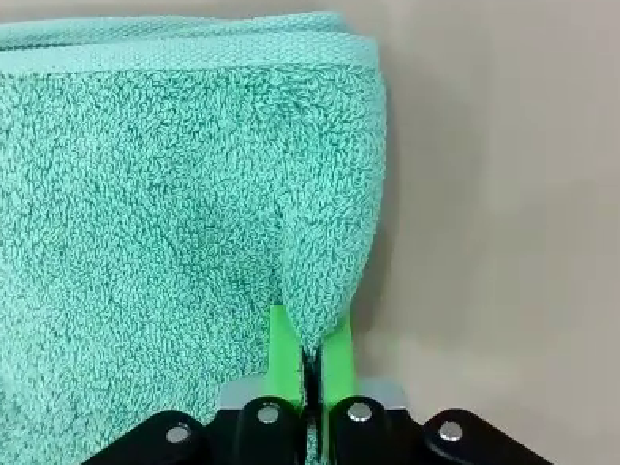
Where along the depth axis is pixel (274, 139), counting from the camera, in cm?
13.4 centimeters.
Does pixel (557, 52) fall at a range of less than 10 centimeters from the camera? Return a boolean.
False
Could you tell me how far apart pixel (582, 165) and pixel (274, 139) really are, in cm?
8.4 centimeters.
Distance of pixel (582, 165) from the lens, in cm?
14.4 centimeters.
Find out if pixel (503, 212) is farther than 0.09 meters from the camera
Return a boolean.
True
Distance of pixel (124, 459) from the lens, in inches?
3.7 inches.
